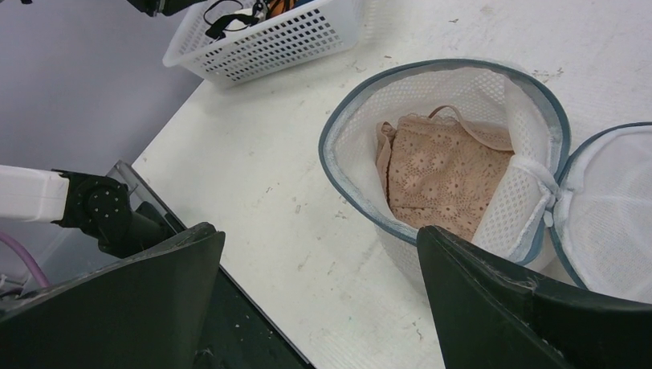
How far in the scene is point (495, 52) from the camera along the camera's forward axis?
0.39 meters

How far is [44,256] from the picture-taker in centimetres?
65.4

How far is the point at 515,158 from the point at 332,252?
0.20 meters

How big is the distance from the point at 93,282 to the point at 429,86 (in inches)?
9.63

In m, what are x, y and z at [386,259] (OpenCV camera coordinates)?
(0.056, 0.070, 0.325)

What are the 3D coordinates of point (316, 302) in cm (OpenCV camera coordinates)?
(-0.9, 11.4, 33.6)

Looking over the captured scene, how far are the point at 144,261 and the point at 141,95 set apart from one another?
27.17 inches

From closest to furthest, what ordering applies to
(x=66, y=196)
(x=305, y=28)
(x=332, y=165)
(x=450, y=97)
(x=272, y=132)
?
(x=332, y=165) < (x=450, y=97) < (x=66, y=196) < (x=305, y=28) < (x=272, y=132)

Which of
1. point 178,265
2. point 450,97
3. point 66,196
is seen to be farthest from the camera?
point 66,196

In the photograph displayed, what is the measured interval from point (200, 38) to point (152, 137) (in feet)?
0.76

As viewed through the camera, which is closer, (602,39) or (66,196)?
(602,39)

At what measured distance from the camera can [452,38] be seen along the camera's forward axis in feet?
1.41

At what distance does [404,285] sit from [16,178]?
39.3 centimetres

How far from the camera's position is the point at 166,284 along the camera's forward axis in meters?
0.10

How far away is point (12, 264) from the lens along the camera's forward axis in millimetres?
635

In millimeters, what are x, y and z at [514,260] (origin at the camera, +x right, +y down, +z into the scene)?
(115, 46, 210)

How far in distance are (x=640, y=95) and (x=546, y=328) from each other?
333 millimetres

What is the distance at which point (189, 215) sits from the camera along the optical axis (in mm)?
503

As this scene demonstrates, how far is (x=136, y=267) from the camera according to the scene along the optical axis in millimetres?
90

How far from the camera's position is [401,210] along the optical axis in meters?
0.28

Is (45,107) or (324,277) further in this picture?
(45,107)

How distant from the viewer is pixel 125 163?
683 mm

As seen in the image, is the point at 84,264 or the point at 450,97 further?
the point at 84,264
